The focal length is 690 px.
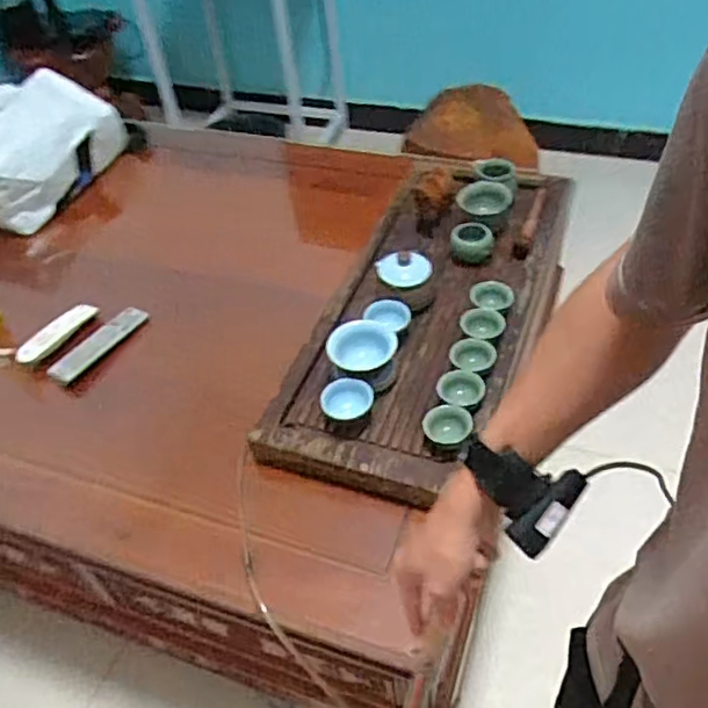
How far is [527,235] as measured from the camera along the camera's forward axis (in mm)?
1122

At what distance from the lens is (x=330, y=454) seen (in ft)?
2.869

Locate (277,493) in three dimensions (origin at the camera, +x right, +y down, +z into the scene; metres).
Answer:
(-0.099, 0.182, 0.900)

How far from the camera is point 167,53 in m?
2.503

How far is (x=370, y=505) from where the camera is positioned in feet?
2.885

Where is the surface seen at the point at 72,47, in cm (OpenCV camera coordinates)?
(-100.4, -109.5, 246.0)

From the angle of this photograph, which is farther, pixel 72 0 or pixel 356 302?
pixel 72 0

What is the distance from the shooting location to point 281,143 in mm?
1564

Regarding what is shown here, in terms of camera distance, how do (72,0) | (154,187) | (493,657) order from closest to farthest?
(493,657), (154,187), (72,0)

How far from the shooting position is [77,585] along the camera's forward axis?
1.019m

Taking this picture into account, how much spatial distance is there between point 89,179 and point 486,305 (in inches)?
36.13

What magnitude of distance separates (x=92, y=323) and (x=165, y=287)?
41.0 cm

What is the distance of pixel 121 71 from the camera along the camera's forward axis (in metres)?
2.574

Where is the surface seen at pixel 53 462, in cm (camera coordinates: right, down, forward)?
(-42.7, 15.5, 98.8)

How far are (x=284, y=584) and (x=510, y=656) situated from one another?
0.496 m

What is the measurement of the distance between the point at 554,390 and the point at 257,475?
544 mm

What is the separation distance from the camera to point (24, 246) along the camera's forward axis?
1346 mm

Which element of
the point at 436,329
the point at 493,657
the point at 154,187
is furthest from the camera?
the point at 154,187

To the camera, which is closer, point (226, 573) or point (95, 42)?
point (226, 573)

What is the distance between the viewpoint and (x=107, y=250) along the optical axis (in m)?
1.458

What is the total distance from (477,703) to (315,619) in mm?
501

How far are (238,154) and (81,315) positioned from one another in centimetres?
61.6

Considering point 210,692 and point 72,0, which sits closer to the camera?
point 210,692
